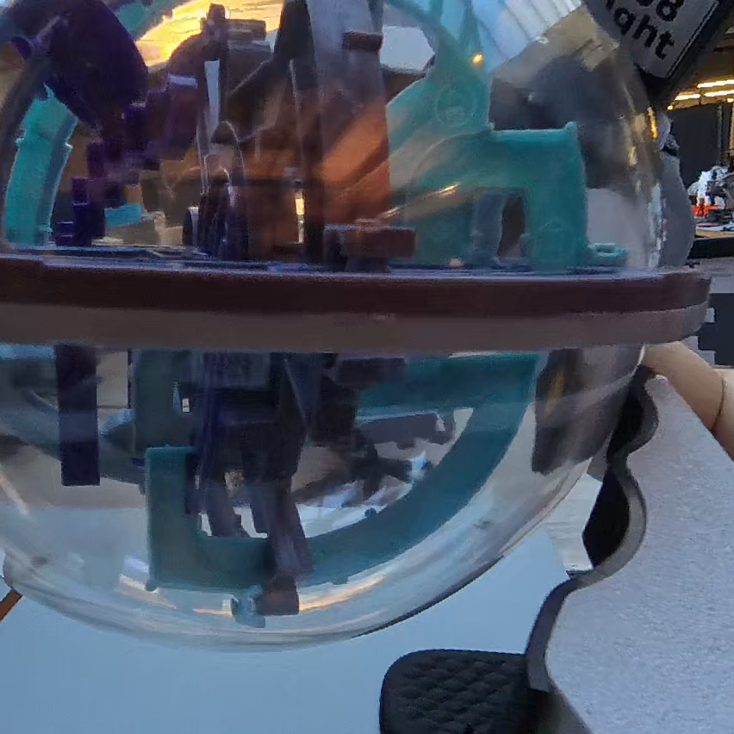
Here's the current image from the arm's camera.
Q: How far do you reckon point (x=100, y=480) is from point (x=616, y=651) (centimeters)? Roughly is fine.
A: approximately 6 centimeters
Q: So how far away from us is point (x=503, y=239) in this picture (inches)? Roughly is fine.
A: approximately 4 inches
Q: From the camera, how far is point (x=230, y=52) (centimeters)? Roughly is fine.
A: approximately 9 centimeters
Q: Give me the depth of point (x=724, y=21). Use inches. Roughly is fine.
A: approximately 9 inches
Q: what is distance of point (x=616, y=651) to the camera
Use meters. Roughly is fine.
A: approximately 0.08 meters
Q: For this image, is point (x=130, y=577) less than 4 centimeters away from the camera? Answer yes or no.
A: no
